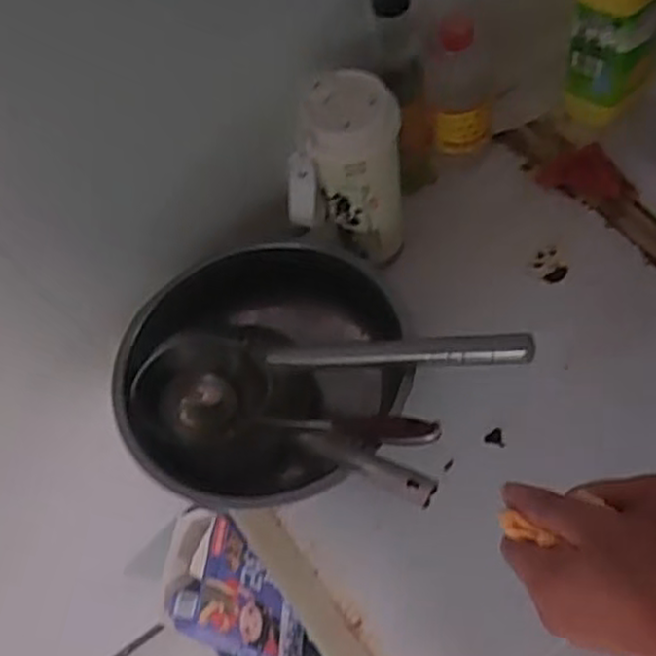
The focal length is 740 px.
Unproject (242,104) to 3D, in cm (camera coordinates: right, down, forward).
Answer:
(-7.4, -19.8, 68.7)

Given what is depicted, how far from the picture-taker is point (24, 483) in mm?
1377

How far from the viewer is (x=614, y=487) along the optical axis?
1.482 ft

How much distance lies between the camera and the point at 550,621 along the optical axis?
423 millimetres

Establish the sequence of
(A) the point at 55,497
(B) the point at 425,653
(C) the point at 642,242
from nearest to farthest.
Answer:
1. (B) the point at 425,653
2. (C) the point at 642,242
3. (A) the point at 55,497

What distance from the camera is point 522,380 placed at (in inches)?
26.96

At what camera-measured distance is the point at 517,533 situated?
449 mm

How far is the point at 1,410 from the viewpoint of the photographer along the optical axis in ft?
4.239

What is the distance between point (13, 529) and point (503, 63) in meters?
1.174

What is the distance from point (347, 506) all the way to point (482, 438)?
13.8 centimetres

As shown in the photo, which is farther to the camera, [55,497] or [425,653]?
[55,497]

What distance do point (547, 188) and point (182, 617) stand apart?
772 millimetres

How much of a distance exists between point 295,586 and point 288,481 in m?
0.100

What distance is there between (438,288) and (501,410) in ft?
0.450

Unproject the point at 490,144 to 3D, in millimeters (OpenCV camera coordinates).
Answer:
(185, -206, 845)

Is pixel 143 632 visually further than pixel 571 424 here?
Yes

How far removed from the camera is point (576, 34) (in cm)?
76.6

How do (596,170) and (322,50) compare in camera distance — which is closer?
(322,50)

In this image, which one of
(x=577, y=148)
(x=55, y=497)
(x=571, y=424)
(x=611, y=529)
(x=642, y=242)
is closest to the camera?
(x=611, y=529)

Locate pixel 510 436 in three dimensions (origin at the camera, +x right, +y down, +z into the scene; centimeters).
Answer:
(16.9, 10.1, 67.2)

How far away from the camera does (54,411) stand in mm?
1311

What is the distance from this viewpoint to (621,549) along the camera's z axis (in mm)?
398

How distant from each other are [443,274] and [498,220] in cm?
10.2
